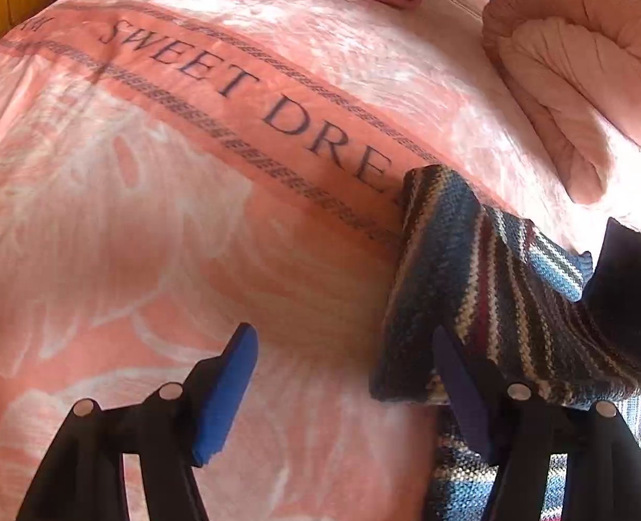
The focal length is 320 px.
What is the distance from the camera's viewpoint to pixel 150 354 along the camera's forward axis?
0.14 m

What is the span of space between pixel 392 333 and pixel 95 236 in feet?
0.57

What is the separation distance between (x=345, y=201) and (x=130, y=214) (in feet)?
0.47

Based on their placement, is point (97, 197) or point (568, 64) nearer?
point (97, 197)

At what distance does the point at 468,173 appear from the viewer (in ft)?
0.95

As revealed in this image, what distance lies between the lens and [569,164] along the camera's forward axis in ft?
1.23

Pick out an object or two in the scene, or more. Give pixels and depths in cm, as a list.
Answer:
- pink bed blanket (133, 220): 16.6 cm
- folded pink quilt (595, 77): 28.7 cm

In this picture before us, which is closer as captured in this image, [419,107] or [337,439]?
[337,439]

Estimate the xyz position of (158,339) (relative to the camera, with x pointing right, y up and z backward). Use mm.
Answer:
(-84, -41, -147)

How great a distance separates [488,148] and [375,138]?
0.555 feet

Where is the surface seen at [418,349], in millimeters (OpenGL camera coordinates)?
(49, -45, -153)

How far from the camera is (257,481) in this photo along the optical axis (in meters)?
0.13

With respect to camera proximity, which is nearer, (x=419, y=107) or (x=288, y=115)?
(x=288, y=115)

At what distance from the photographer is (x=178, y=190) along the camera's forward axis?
0.18 metres

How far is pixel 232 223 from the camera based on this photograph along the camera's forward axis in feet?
0.62

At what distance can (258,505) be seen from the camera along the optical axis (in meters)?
0.13

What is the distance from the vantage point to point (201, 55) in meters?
0.23

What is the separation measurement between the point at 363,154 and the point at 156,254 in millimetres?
171
